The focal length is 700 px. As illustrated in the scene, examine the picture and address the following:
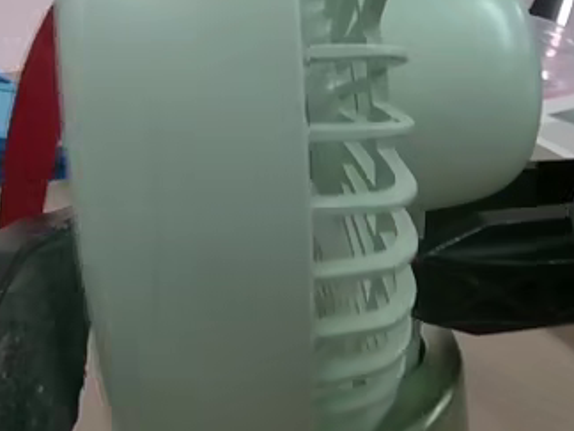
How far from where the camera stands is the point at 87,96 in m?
0.07

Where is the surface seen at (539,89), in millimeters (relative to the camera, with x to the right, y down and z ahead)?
(48, -24, 130)

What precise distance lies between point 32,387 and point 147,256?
0.061 feet

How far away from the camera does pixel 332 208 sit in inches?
2.86

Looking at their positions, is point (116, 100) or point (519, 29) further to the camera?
point (519, 29)

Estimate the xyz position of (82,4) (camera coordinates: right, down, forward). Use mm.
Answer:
(-20, -21, 69)

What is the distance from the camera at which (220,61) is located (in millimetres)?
67

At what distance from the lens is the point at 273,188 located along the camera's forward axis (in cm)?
6.8

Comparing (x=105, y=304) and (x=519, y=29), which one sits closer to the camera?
(x=105, y=304)

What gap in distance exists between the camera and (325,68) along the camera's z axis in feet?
0.23

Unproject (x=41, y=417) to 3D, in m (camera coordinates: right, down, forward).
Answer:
(-0.026, 0.021, 0.075)

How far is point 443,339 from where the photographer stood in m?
0.16

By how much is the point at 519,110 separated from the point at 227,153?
0.08m

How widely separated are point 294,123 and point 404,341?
34 mm

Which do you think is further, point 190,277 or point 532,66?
point 532,66

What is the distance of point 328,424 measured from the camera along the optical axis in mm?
87

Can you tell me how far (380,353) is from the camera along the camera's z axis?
8.3cm

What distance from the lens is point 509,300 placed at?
0.14 m

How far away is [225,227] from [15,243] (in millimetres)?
26
